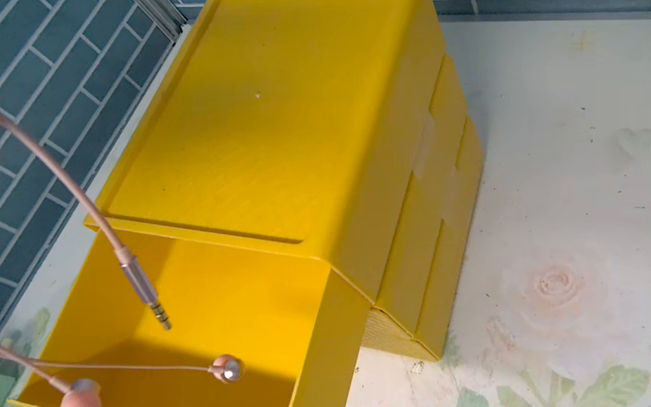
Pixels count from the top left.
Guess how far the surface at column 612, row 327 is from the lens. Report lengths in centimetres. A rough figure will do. 36
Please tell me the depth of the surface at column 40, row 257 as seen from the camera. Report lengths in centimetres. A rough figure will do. 83
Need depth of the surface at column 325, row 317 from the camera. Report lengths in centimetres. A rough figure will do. 26
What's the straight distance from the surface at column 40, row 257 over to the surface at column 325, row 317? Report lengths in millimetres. 709
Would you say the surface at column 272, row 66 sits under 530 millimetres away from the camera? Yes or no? yes
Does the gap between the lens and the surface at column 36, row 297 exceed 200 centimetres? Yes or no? no
